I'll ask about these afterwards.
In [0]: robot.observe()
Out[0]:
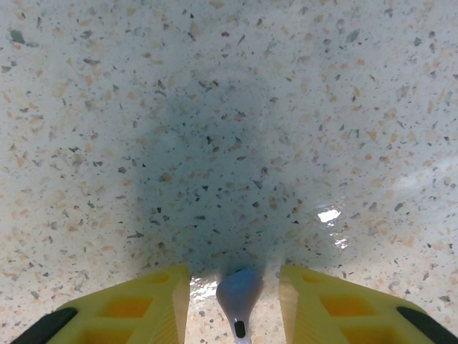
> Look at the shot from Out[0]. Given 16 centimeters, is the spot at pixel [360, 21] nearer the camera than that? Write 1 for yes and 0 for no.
1
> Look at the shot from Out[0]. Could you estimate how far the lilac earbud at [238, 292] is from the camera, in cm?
Looks like 9.0 centimeters.
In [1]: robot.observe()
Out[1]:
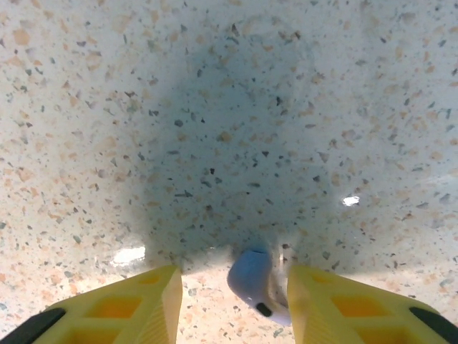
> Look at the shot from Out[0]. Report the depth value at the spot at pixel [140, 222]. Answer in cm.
Maybe 9.3 centimeters.
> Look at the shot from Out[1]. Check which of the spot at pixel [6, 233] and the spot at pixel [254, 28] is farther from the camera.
I'd go with the spot at pixel [6, 233].
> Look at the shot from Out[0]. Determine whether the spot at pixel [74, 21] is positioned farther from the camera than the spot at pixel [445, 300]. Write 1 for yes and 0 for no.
0
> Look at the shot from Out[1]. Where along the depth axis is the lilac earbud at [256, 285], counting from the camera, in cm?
The depth is 8.6 centimeters.
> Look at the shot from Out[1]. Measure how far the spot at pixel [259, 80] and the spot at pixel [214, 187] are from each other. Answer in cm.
Straight line: 3.5 centimeters.
